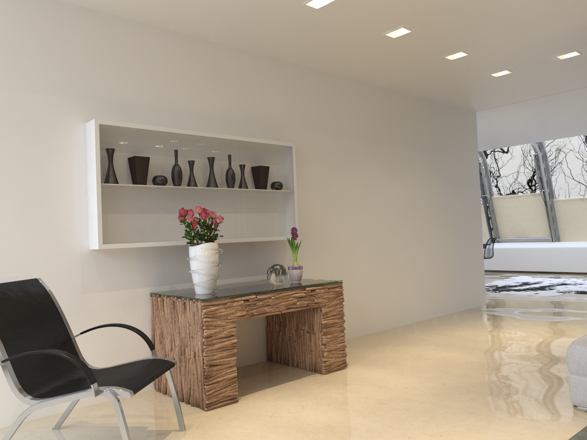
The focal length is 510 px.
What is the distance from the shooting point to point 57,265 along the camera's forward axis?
354 cm

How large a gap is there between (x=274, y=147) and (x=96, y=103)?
5.26 feet

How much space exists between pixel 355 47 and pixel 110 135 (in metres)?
2.43

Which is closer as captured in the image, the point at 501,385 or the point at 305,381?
the point at 501,385

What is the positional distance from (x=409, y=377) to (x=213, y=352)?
5.19ft

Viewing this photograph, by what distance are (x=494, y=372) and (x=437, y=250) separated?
286 cm

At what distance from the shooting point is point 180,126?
425 centimetres

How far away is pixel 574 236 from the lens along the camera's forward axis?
11.9 metres

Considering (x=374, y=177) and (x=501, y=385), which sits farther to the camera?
(x=374, y=177)

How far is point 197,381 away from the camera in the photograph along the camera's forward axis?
11.4ft

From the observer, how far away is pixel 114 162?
12.1ft

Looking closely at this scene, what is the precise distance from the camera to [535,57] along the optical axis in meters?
5.30

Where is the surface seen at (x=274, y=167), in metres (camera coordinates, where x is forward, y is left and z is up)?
(4.69, 0.18, 0.48)

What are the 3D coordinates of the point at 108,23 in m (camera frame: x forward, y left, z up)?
(3.87, 1.41, 1.50)

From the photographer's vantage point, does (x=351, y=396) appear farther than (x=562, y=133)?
No

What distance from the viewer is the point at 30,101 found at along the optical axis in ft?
11.4

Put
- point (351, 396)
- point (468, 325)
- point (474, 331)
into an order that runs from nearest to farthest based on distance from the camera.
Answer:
point (351, 396) < point (474, 331) < point (468, 325)

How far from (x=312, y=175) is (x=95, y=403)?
2.89 meters

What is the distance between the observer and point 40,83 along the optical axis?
352 centimetres

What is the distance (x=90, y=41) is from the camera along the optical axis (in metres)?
3.77

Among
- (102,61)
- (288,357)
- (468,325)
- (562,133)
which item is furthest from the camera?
(562,133)

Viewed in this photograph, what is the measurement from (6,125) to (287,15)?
221 cm

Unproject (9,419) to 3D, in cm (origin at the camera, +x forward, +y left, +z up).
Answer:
(329, 184, -129)
